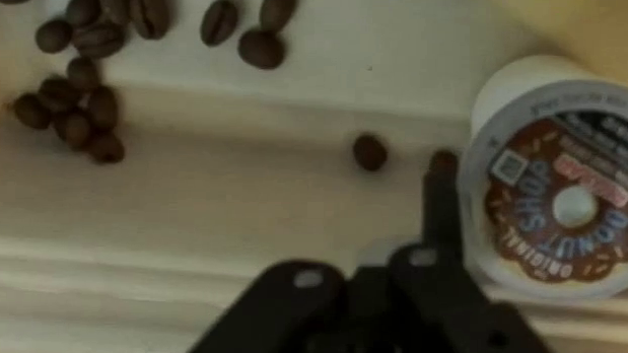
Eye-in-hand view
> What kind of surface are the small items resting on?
A pale, off-white ridged surface
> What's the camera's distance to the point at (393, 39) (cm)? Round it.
19 cm
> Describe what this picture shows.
A dark gripper reaches over a pale ridged surface with scattered brown coffee beans and a Donut Shop coffee pod on the right.
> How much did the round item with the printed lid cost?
The photo doesn't show its price, so I can't tell.
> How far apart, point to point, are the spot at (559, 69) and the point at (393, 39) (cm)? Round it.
5 cm
